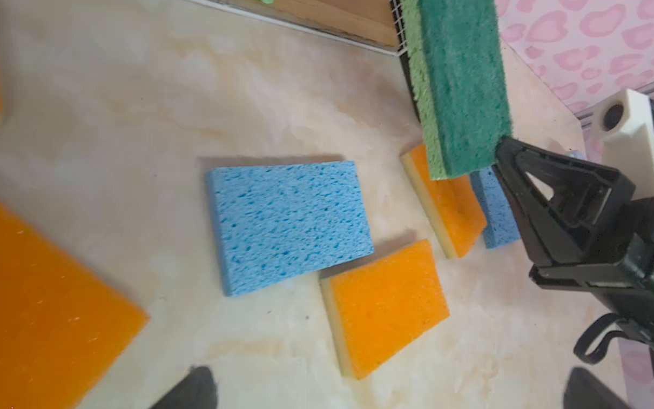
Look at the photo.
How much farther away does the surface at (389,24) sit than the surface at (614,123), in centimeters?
14.2 centimeters farther.

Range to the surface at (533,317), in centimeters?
I'd say 45.0 centimeters.

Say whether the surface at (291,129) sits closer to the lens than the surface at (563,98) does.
Yes

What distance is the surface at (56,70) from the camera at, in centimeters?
Roughly 22.0 centimeters.

